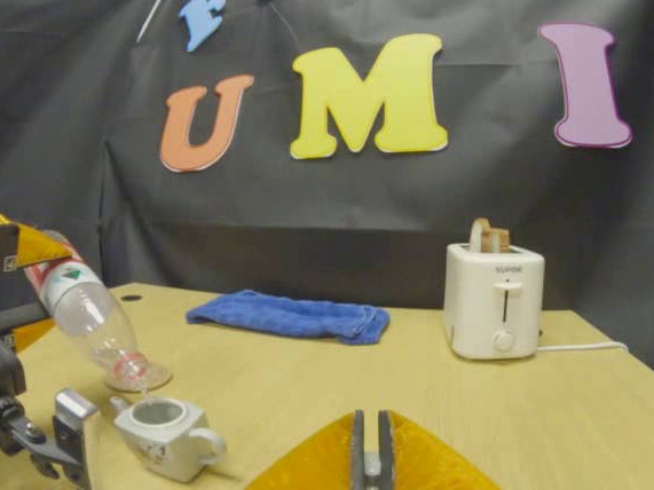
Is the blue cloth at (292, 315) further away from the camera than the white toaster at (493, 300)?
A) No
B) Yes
B

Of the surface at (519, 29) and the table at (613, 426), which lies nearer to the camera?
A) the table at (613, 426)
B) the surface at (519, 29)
A

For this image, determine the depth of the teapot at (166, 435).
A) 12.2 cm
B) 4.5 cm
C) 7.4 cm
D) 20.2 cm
D

